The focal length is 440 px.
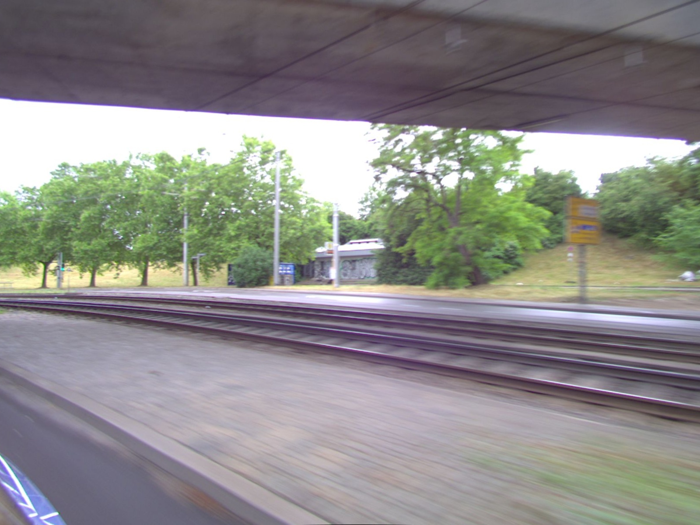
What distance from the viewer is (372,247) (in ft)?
164

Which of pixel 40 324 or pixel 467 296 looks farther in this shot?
pixel 467 296

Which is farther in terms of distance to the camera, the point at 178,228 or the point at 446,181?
the point at 178,228

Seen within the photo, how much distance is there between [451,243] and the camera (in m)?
27.2

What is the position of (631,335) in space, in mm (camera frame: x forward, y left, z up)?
(9104, -5950, -1509)

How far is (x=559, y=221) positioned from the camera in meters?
43.9

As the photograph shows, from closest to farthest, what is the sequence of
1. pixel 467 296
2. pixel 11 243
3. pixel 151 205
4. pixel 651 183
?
pixel 467 296 < pixel 651 183 < pixel 151 205 < pixel 11 243

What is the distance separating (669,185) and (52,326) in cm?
4482

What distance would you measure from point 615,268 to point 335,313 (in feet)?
107

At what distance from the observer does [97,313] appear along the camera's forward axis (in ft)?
58.5

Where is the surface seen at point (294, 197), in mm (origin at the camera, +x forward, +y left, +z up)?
(40230, 5072, 5827)

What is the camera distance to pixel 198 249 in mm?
42525

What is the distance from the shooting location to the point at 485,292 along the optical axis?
26.6 m

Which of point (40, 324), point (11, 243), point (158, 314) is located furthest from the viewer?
point (11, 243)

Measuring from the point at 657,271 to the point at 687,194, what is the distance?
8.89 meters

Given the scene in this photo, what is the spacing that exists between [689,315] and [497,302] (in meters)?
7.37

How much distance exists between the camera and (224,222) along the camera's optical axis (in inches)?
1641

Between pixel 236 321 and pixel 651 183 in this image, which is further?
pixel 651 183

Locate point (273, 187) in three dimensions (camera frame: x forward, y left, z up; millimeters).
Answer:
(40056, 6994, 6670)

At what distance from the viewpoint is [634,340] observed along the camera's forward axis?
869 cm

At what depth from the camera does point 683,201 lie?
127 ft

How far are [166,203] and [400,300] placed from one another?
30.6 metres

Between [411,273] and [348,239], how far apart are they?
21.2 m
